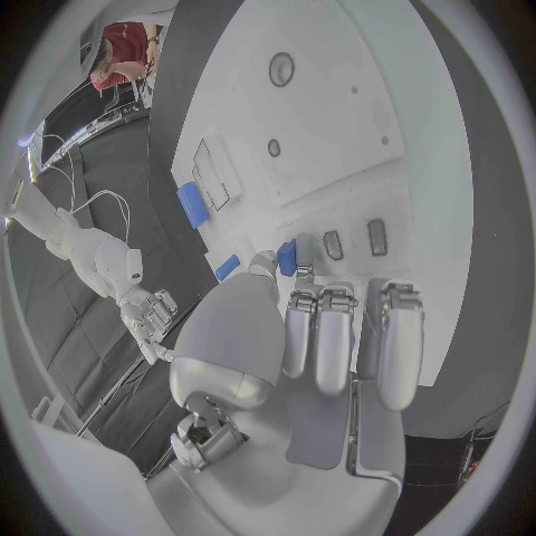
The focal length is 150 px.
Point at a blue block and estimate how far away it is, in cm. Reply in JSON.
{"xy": [189, 194], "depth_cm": 21.1}
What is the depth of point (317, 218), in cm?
12.0
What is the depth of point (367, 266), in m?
0.110
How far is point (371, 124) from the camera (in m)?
0.065
